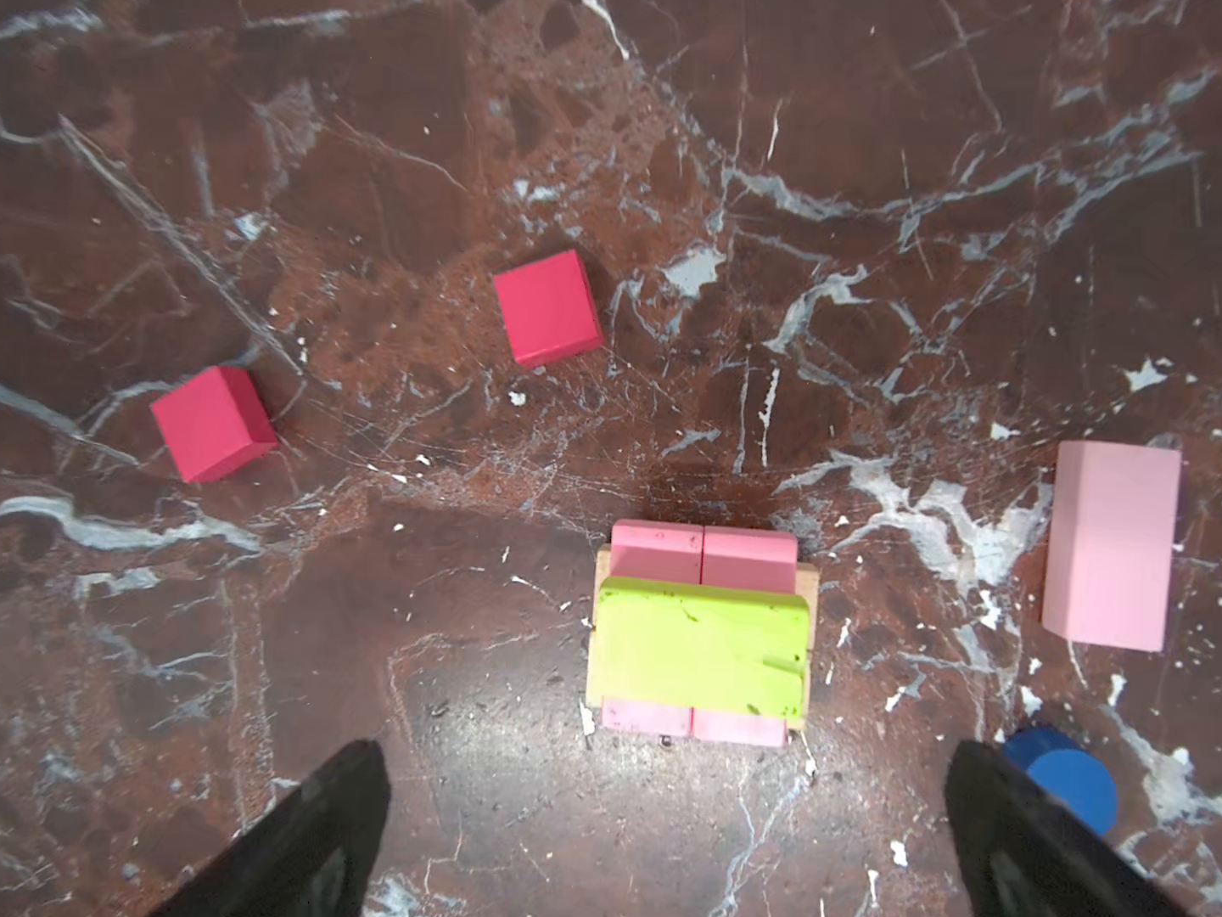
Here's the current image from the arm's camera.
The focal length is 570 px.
Distance of the red cube near x=215, y=421 from the lens? Tell me briefly. -> I'd say 20.8 cm.
What's the overall length of the pink bar near x=1114, y=481? Tell me briefly. -> Roughly 6.0 cm at its longest.
